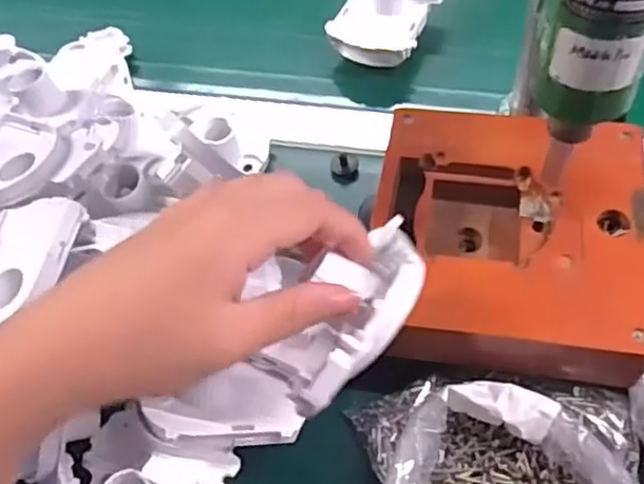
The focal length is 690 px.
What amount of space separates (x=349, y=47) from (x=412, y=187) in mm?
171

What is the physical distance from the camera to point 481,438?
375 millimetres

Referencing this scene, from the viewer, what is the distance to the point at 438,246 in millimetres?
414

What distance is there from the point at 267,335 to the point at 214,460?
0.131m

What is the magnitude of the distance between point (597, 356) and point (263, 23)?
4.885ft

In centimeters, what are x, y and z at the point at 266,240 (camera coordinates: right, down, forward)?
(-2.0, 0.0, 24.9)

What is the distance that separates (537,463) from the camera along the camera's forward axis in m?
0.366

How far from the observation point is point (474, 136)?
0.411 meters

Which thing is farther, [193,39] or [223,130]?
[193,39]

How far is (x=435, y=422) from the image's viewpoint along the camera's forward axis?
352 millimetres

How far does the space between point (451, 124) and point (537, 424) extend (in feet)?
0.593

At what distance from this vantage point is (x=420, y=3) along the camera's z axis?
21.17 inches

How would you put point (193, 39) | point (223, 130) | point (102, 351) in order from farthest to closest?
point (193, 39) → point (223, 130) → point (102, 351)

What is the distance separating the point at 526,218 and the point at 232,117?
23.6 cm

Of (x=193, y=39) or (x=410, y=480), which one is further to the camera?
(x=193, y=39)

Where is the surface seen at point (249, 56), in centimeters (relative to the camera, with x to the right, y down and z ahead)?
(-17.9, -46.1, 171.2)

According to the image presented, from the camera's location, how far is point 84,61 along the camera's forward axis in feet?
1.746

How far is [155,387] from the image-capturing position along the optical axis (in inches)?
9.90

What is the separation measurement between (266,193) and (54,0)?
145.1 cm

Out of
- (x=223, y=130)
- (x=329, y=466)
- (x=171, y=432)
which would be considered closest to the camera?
(x=171, y=432)

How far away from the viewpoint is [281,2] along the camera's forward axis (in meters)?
1.678

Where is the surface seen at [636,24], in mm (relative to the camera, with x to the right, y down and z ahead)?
(114, -79, 243)
